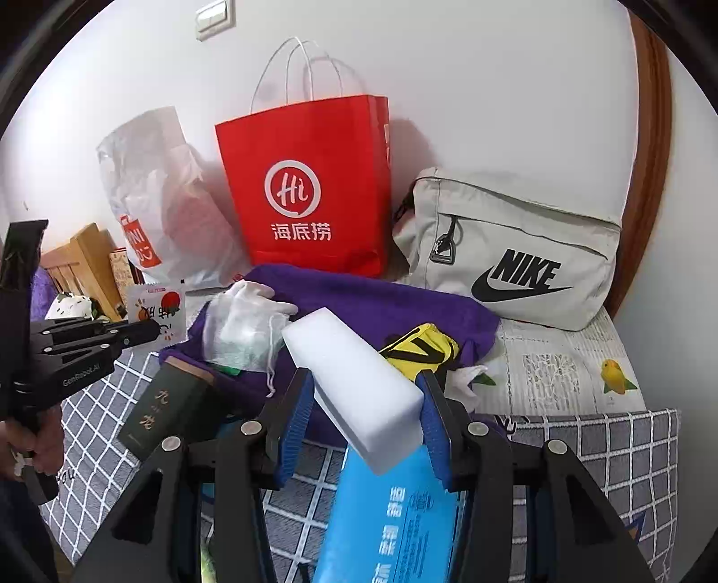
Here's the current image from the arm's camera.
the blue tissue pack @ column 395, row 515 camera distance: 14 cm
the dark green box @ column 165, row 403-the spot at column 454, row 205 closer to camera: The dark green box @ column 165, row 403
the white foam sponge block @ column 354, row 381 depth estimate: 11 cm
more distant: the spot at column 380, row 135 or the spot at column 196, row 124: The spot at column 196, row 124
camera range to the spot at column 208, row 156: 44 cm
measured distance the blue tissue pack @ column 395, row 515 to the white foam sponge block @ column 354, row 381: 11 cm
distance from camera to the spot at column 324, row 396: 11 cm
